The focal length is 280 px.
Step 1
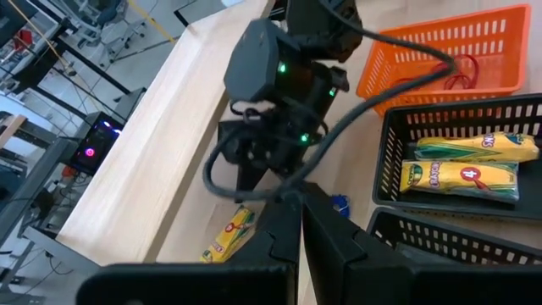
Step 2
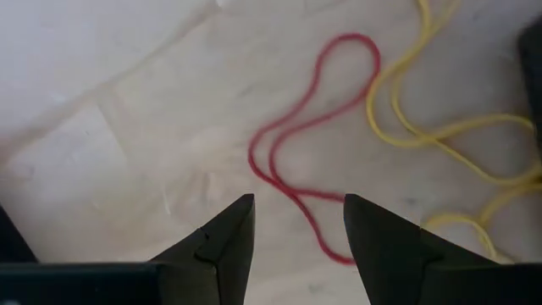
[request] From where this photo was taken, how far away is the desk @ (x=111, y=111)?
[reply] ~16.7 centimeters
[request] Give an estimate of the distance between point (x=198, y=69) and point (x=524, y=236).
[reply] ~17.6 centimeters
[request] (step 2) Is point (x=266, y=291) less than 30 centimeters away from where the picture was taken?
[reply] yes
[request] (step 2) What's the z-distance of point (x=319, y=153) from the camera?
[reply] ~14.0 centimeters
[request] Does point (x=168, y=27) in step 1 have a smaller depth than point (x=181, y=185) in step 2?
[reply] no
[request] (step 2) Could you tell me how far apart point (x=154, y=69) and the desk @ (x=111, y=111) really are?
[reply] ~4.2 centimeters
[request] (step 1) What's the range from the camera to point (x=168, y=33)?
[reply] ~343.2 centimeters
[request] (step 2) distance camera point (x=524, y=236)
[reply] ~12.4 centimeters
